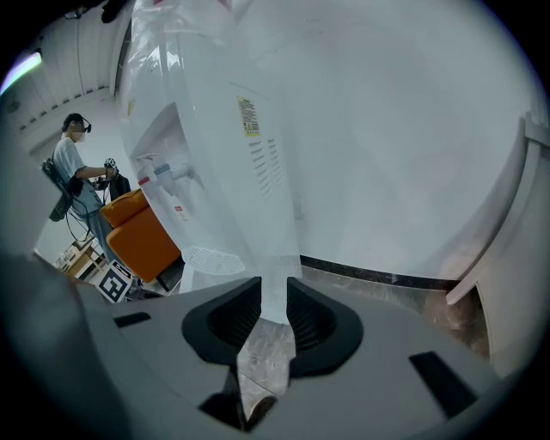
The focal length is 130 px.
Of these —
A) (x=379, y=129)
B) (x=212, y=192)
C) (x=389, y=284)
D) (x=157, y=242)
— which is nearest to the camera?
(x=212, y=192)

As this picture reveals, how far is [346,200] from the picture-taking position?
37.9 cm

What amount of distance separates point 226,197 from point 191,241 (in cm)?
25.0

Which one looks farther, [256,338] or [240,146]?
[256,338]

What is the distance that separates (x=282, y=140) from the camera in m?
0.365

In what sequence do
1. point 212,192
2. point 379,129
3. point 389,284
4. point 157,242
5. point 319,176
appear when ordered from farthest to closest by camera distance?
point 157,242, point 389,284, point 319,176, point 379,129, point 212,192

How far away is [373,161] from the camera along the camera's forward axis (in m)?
0.286

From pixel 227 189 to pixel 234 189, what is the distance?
0.042 feet

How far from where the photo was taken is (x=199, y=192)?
195 millimetres

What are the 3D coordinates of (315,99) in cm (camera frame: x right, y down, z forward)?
(10.4, -31.0, 26.1)

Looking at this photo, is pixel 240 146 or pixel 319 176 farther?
pixel 319 176

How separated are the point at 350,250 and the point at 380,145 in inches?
15.08

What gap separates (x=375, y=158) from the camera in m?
0.279

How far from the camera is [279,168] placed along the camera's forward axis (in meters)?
0.305

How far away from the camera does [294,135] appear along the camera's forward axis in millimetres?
342

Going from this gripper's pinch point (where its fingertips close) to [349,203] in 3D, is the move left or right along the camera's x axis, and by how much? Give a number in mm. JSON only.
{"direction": "right", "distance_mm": 239}

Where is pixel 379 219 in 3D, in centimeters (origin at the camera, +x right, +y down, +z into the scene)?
(33.5, 0.6, 35.6)

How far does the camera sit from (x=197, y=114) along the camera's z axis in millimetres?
98

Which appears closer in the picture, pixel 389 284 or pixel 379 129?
pixel 379 129

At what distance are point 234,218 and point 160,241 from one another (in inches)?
33.44

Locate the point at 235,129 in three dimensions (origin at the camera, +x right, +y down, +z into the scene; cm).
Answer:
(-5.5, -11.8, 15.0)

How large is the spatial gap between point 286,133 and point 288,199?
0.201 meters

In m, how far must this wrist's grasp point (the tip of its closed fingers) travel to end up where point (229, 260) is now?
0.199

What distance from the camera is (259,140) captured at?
0.690 feet

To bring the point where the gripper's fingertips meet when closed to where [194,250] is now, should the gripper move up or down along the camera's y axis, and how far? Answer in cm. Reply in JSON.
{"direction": "down", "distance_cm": 3.4}

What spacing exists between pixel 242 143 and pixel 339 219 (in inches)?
15.26

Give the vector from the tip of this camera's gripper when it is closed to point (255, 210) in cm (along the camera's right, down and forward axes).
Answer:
(-2.7, -6.4, 10.5)
